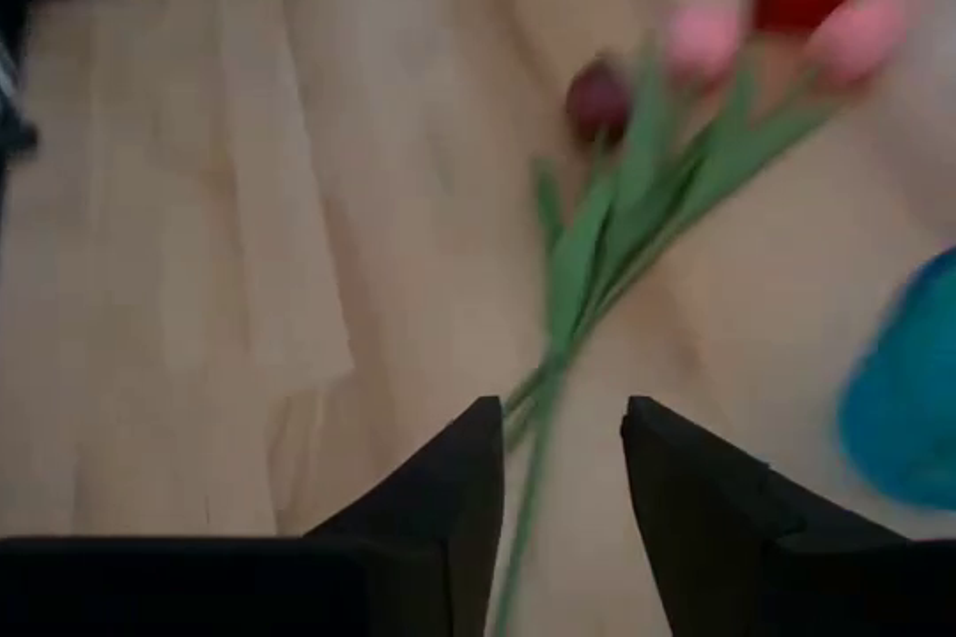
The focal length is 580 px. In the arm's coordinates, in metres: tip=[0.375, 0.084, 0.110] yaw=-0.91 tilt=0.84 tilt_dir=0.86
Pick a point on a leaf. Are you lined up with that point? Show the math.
Leaf: at (547, 191)
Where the gripper would land if lowered vertically: (612, 509)
Gap right in the image: about -0.020 m
Gap up in the image: about 0.146 m
Image right, in the arm's axes = (cos(yaw), sin(yaw)) = (cos(-0.91), sin(-0.91)) = (0.614, -0.790)
Image up, in the arm's axes = (-sin(yaw), cos(yaw)) = (0.790, 0.614)
Move = gap right * image right + gap up * image up = -0.020 * (0.614, -0.790) + 0.146 * (0.790, 0.614) = (0.103, 0.105) m
Target = tip + move = (0.375, 0.084) + (0.103, 0.105) = (0.478, 0.189) m
Distance to move = sqrt(0.103^2 + 0.105^2) = 0.147 m
Lined up (within 0.02 m)? 0.147 >= 0.02, so no
